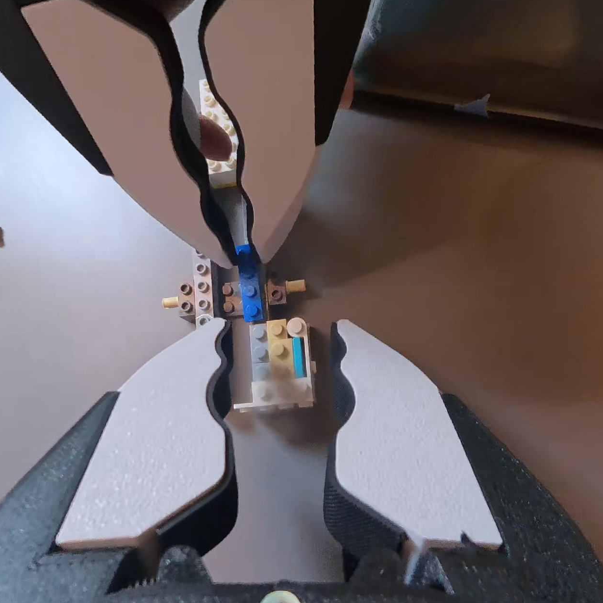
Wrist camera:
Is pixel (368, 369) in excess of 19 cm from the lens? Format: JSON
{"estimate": false}

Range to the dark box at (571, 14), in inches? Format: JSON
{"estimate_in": 7.1}

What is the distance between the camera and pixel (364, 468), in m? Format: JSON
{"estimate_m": 0.072}

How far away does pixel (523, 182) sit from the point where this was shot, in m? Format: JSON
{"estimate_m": 0.179}

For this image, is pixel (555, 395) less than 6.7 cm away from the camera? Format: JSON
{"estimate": false}

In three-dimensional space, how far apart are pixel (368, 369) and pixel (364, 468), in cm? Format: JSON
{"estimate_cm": 3.4}

